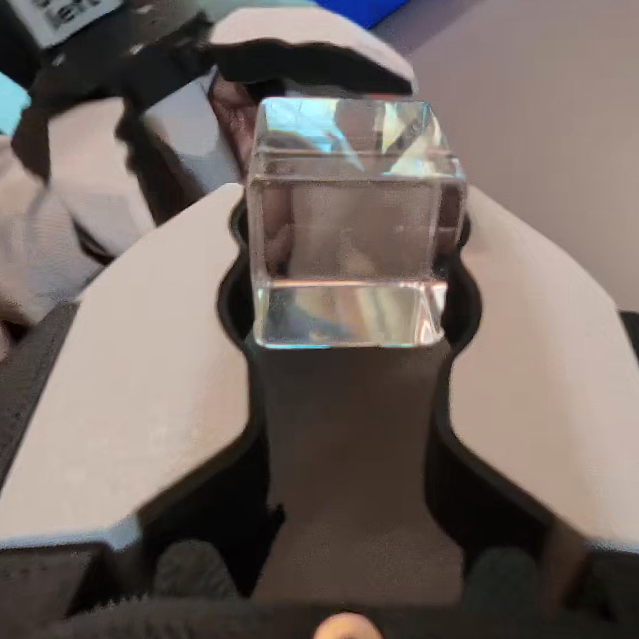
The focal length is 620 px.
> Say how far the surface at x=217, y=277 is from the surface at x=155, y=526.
4.2 cm
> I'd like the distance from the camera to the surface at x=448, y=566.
19.2 cm
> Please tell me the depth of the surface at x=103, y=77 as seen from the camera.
21.2 cm
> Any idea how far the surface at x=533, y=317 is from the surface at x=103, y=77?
18.3 cm
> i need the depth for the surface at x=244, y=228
12.1 cm
